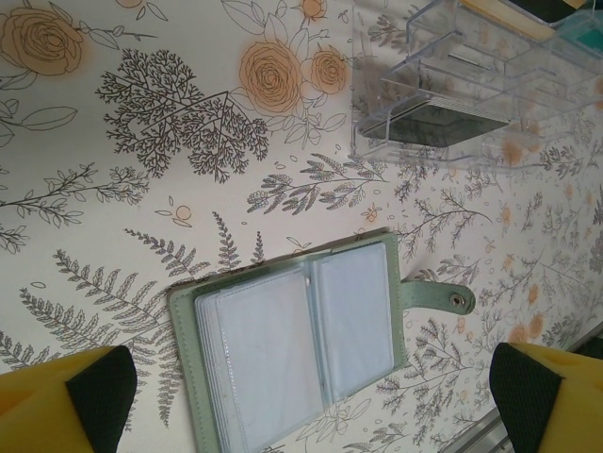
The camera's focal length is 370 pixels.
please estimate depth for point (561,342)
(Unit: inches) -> 17.3 inches
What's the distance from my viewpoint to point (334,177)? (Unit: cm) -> 23.6 centimeters
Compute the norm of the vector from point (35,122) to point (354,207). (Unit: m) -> 0.177 meters
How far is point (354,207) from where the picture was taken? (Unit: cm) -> 24.7 centimeters
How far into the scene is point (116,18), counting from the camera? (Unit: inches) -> 6.4 inches
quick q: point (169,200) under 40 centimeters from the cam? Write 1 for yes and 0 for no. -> 1
